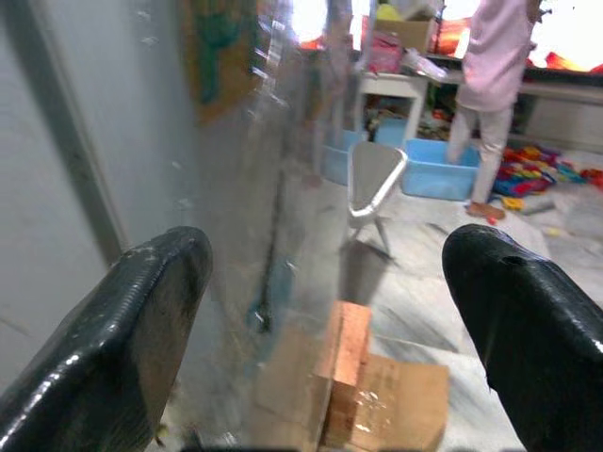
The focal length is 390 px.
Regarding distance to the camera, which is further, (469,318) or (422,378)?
(422,378)

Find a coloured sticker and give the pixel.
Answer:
(222, 56)

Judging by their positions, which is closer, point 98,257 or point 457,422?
point 98,257

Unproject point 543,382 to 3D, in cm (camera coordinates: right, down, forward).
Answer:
(4.0, 2.7, 6.5)

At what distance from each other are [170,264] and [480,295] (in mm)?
65

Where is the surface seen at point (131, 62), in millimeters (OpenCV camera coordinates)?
(-41, -38, 91)

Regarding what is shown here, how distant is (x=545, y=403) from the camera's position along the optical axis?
0.064 metres

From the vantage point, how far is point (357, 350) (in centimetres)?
84.8

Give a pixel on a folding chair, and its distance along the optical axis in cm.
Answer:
[372, 184], 96.3 cm

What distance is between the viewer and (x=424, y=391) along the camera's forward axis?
0.962 meters

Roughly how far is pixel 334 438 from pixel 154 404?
3.088ft

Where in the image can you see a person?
[490,95]

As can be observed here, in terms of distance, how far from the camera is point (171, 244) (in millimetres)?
82

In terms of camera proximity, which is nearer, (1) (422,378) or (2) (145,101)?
(2) (145,101)

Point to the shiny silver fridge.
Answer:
(141,169)

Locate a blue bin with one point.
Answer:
(428, 179)

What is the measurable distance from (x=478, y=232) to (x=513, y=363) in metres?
0.034

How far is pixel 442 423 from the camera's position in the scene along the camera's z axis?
2.904 ft

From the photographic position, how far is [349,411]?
2.797ft

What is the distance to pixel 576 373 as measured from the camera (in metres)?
0.058

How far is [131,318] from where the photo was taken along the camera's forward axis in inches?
2.41

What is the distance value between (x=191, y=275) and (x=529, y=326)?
0.068 metres
